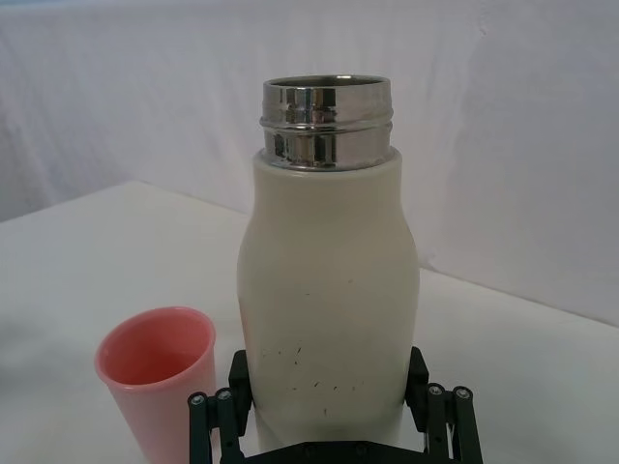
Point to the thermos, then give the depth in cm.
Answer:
(329, 280), 11.3 cm

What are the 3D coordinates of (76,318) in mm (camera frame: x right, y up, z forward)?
(-235, -80, 376)

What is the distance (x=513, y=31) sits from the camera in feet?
0.98

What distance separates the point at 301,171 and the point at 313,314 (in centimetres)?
4.4

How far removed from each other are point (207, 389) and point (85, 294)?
25.6cm

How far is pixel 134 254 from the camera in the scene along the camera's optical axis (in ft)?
1.60

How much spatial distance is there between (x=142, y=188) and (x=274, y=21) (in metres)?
0.43

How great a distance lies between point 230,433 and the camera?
5.29 inches

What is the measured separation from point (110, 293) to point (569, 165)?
461 mm

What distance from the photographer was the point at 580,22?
274mm

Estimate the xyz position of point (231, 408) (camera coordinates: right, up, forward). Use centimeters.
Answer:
(-3.1, -6.4, 14.3)

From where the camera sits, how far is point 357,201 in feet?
0.35

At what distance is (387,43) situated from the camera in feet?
1.17

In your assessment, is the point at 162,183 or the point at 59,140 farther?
the point at 59,140

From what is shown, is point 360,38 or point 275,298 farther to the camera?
point 360,38

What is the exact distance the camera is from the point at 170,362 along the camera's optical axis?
264 millimetres

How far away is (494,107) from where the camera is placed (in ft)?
1.08

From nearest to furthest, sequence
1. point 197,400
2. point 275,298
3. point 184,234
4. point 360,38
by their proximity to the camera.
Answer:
point 275,298 < point 197,400 < point 360,38 < point 184,234
